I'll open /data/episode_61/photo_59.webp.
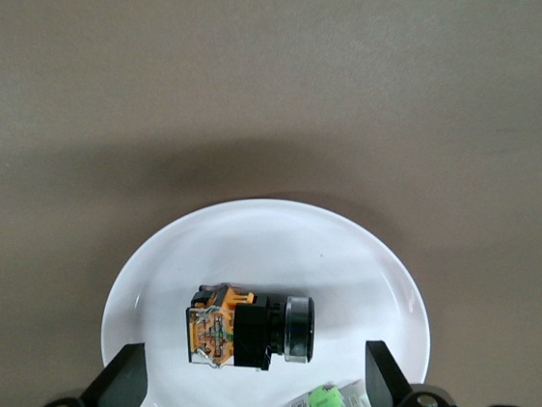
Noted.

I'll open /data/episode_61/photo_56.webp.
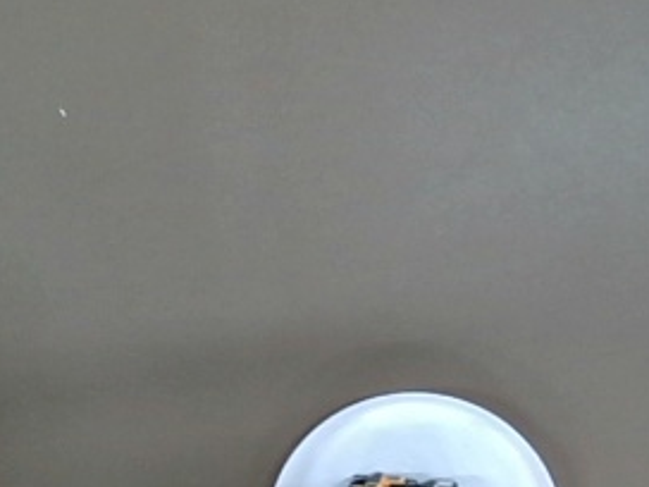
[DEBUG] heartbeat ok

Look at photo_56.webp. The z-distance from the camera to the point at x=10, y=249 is 0.600 meters.
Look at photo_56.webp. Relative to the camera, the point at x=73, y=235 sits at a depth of 0.595 meters.
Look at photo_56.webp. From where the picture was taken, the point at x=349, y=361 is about 0.576 meters away.
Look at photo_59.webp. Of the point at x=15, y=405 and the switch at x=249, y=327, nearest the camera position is the switch at x=249, y=327.
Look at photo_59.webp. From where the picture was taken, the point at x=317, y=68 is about 0.189 meters away.
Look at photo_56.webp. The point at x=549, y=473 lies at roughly 0.562 meters from the camera.
